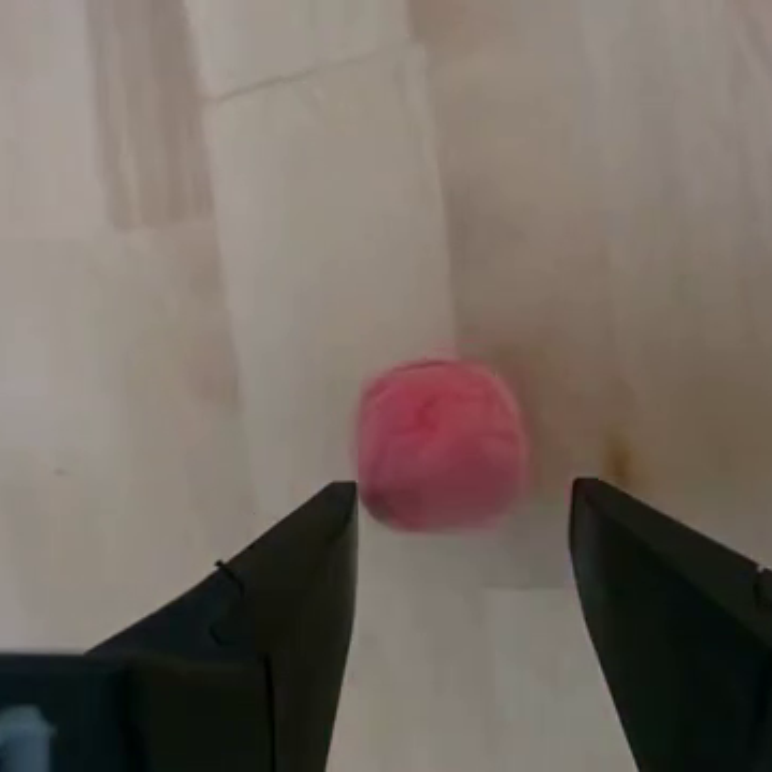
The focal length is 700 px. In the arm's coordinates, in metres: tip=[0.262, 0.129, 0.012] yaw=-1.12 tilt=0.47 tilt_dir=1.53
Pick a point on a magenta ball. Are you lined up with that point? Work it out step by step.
Magenta ball: at (442, 436)
Where the gripper would land: (465, 507)
Offset right in the image ≈ -0.004 m
Offset up in the image ≈ 0.011 m
Image right, in the arm's axes = (cos(yaw), sin(yaw)) = (cos(-1.12), sin(-1.12)) = (0.436, -0.900)
Image up, in the arm's axes = (-sin(yaw), cos(yaw)) = (0.900, 0.436)
Move = offset right * image right + offset up * image up = -0.004 * (0.436, -0.900) + 0.011 * (0.900, 0.436) = (0.008, 0.008) m
New position = tip + move = (0.262, 0.129) + (0.008, 0.008) = (0.270, 0.137) m
Distance to move = sqrt(0.008^2 + 0.008^2) = 0.011 m
Lined up (within 0.02 m)? 0.011 < 0.02, so yes
